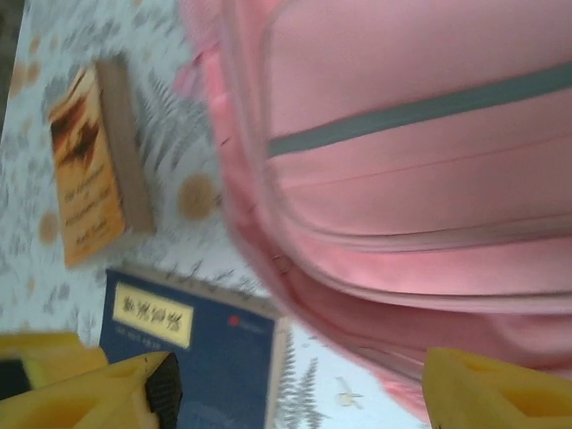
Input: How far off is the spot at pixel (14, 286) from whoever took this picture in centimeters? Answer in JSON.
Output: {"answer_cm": 45.0}
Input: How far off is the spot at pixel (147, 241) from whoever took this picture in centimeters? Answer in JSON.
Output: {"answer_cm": 34.5}
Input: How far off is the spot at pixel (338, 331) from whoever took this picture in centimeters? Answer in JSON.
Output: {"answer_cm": 19.7}
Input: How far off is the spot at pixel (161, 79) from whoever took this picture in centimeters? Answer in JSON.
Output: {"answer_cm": 35.9}
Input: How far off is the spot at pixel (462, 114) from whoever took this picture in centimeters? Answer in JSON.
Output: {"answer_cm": 16.3}
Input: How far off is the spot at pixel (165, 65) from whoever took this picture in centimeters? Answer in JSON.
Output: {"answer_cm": 35.8}
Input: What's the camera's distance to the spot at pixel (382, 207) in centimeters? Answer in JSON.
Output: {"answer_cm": 17.9}
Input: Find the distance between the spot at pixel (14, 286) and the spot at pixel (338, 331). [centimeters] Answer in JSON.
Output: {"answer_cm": 42.6}
